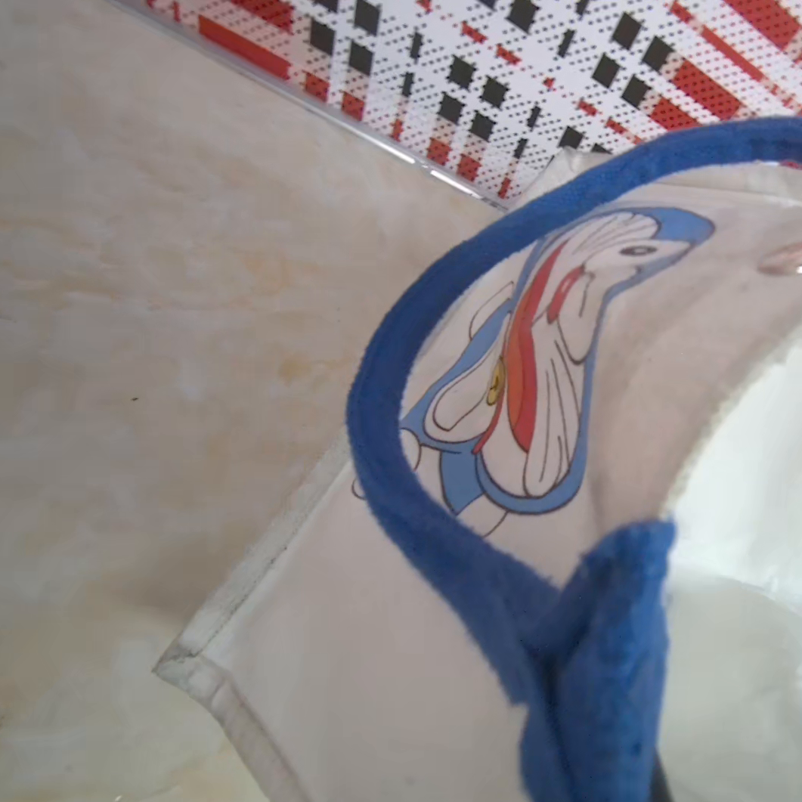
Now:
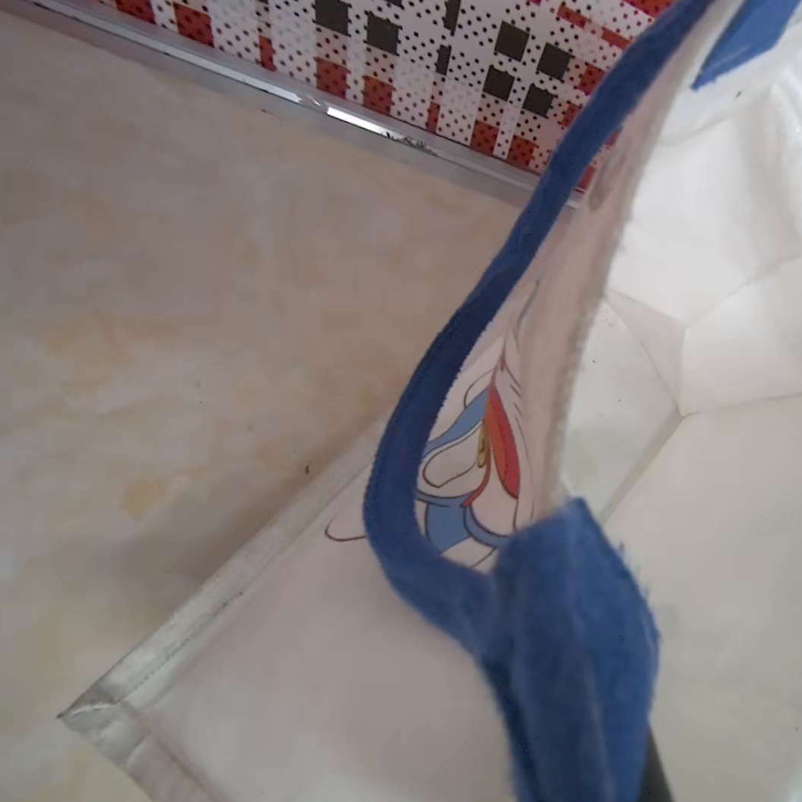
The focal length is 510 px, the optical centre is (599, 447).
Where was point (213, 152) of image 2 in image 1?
[359, 179]
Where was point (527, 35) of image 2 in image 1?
[583, 137]
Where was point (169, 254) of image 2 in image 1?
[327, 231]
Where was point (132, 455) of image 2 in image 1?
[290, 347]
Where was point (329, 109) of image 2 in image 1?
[435, 172]
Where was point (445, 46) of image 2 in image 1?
[524, 140]
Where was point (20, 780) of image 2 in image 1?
[185, 547]
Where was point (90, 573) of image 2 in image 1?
[252, 416]
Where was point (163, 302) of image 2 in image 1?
[320, 258]
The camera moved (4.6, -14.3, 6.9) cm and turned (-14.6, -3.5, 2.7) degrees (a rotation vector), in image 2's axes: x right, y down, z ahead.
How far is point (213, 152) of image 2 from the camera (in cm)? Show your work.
Match in image 1: (359, 179)
Lens distortion: small, but non-square pixels can throw off triangulation
Depth by eye: about 31.8 cm
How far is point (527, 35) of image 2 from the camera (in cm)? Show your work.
Match in image 1: (583, 137)
Lens distortion: small, but non-square pixels can throw off triangulation
Depth by eye: about 35.1 cm
